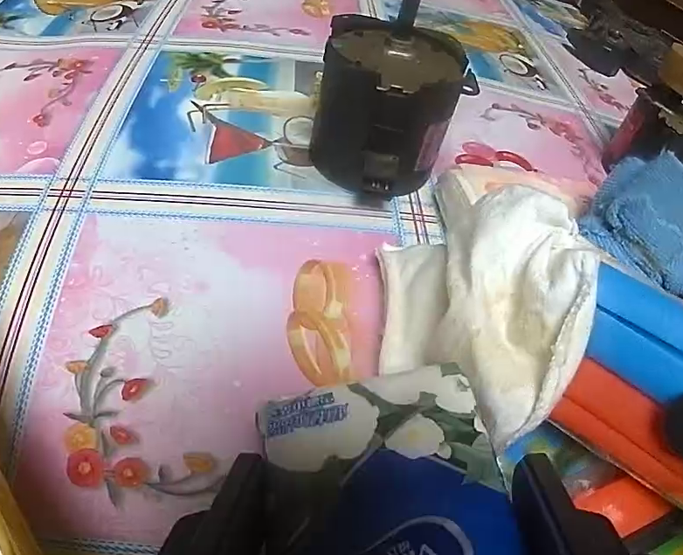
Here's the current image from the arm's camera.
> Which object, the point at (105,425) or the point at (45,292), has more distance to the camera?
point at (45,292)
> need distance the point at (277,43) to the point at (499,52)
[millimetres] Leave out the unit.
179
> Estimate how far from the lens the point at (215,136) is. [millimetres] Leave out the unit.
244
> From where this photo was taken, how far away is the point at (499,52) in millimetres? Leave out the unit.
387
> checking depth order, the point at (258,301) or the point at (277,43) nearer the camera?
point at (258,301)
